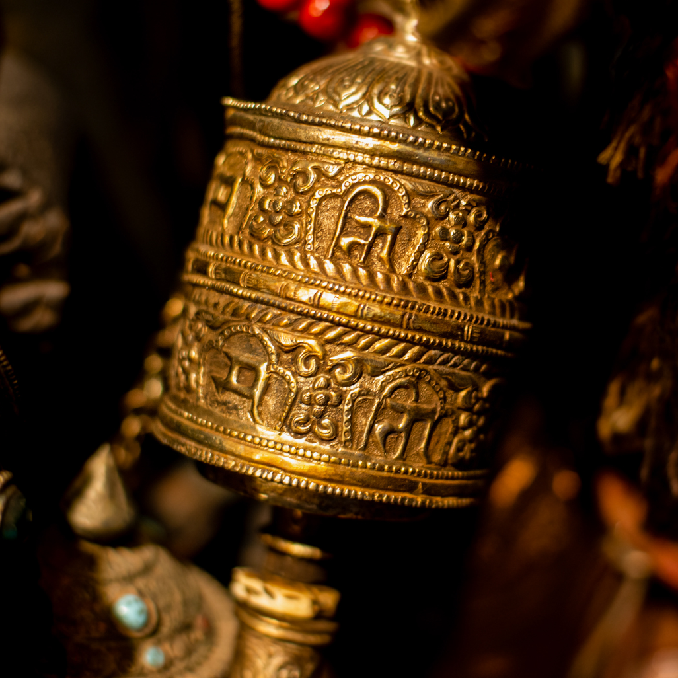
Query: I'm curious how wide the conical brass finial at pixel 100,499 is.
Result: 1.4 centimetres.
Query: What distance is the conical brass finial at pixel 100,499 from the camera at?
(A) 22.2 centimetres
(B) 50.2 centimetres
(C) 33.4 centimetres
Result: A
